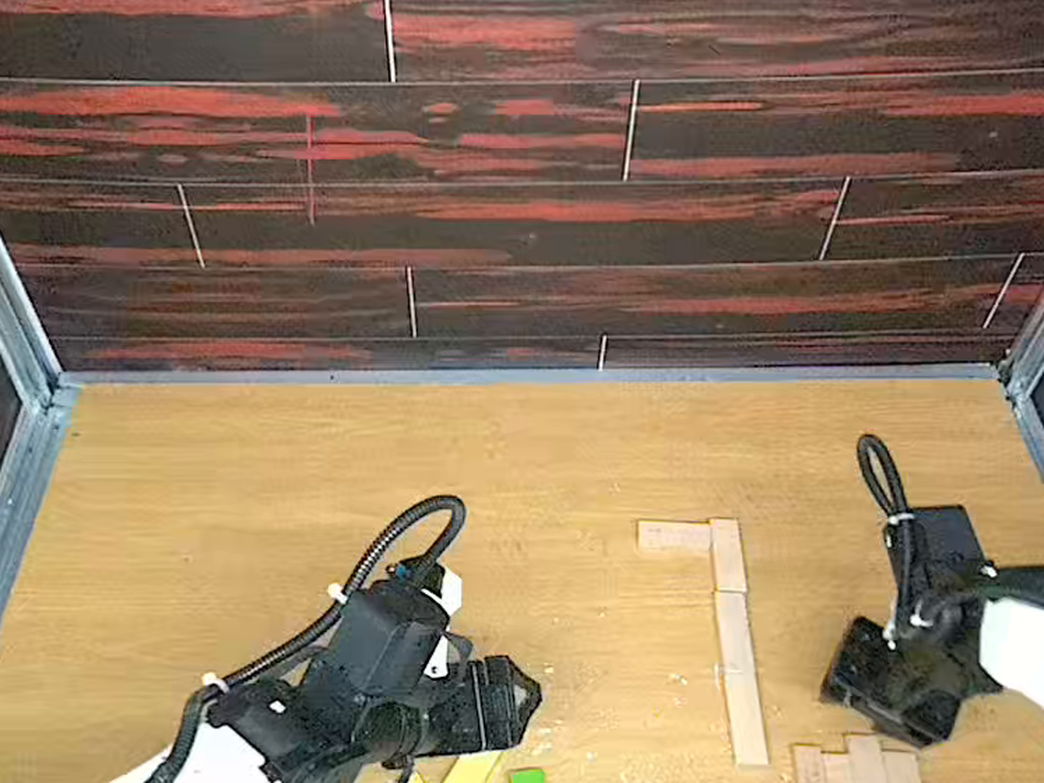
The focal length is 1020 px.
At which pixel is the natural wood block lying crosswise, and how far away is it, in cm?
(678, 536), 106.7 cm
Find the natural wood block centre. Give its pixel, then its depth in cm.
(740, 656), 98.1 cm
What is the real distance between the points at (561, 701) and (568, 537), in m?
0.192
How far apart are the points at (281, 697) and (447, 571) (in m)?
0.195
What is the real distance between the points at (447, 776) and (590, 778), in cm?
12.7
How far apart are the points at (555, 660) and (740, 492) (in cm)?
29.1
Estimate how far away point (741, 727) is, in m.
0.927
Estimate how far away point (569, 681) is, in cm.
96.9
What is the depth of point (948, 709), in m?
0.816
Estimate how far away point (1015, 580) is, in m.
0.670
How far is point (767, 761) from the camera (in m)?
0.904
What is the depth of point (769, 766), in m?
0.906
